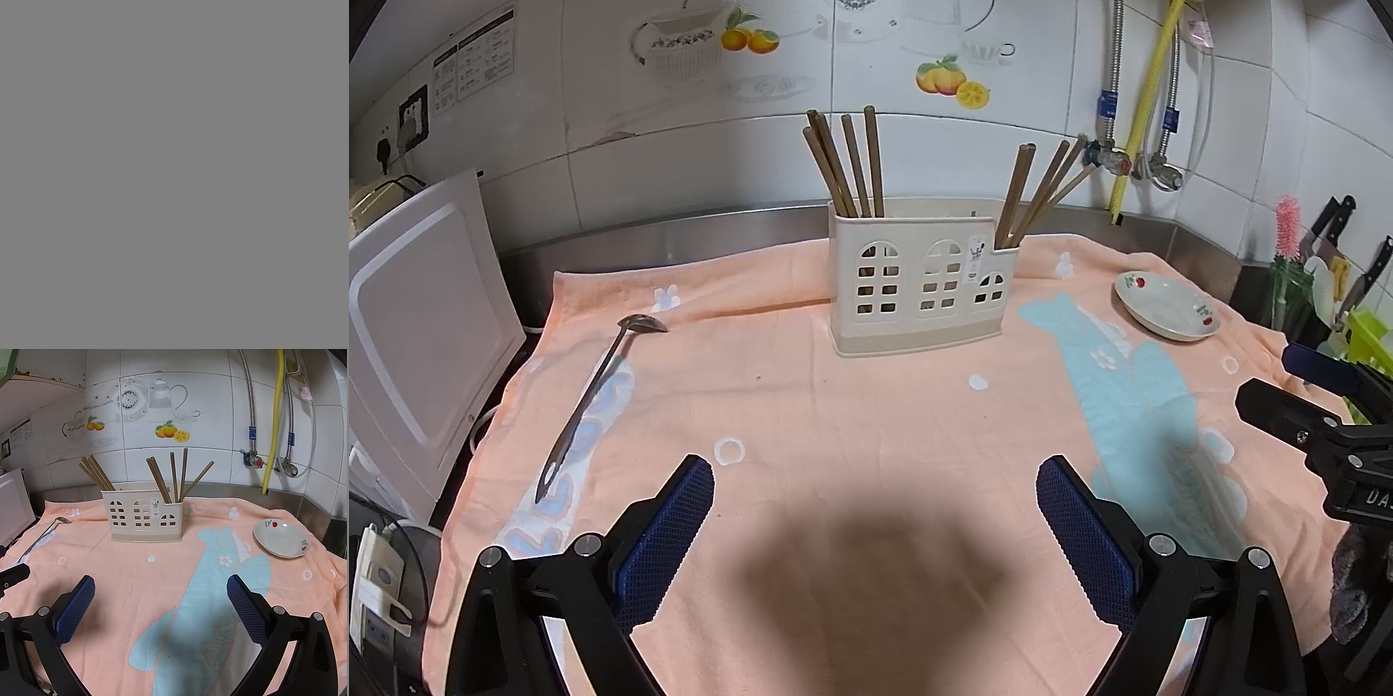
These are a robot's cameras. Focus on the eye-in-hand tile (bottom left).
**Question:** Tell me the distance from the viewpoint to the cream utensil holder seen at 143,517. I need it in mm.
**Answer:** 390 mm.

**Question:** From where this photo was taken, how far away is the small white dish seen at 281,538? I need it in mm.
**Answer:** 418 mm.

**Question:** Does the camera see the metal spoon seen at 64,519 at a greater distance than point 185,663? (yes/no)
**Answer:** Yes.

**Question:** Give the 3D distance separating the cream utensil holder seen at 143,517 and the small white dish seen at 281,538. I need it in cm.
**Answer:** 40.7 cm.

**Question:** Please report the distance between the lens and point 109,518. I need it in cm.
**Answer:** 39.9 cm.

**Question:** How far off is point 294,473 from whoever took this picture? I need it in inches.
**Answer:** 14.9 in.

